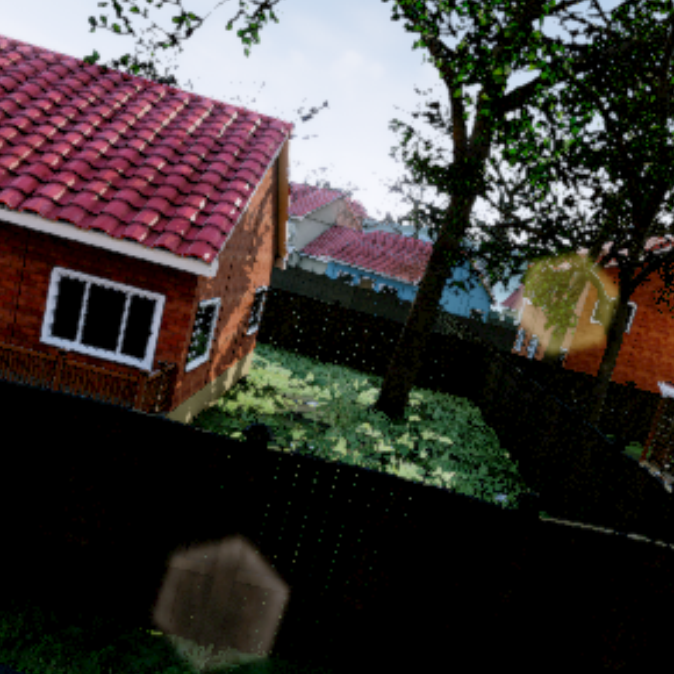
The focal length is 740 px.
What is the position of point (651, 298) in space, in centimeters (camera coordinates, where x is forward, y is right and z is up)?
(3491, 1528, 174)

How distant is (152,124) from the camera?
16820 mm

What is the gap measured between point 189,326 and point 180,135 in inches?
181

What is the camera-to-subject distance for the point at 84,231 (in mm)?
13580

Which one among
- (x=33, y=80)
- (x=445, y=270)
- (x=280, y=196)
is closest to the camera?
(x=33, y=80)

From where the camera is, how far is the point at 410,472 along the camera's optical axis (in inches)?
680

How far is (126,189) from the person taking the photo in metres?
14.6

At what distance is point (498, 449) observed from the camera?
72.7ft

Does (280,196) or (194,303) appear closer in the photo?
(194,303)

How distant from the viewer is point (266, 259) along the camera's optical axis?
2217 cm

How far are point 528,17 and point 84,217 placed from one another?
1256cm

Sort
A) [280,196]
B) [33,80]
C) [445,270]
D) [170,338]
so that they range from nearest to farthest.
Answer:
[170,338]
[33,80]
[280,196]
[445,270]

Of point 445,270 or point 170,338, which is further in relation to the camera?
point 445,270

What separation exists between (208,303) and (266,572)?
323 inches

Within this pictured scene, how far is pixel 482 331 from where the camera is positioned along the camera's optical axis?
53.8m

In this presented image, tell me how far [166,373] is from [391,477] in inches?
278

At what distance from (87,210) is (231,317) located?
5383mm

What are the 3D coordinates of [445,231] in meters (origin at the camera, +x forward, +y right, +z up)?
(22.87, 3.38, 3.07)

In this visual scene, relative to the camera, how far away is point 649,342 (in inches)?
1383

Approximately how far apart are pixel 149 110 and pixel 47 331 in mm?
5861

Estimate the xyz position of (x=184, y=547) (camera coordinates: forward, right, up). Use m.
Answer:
(8.09, -1.62, -2.33)

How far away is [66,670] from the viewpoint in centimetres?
729
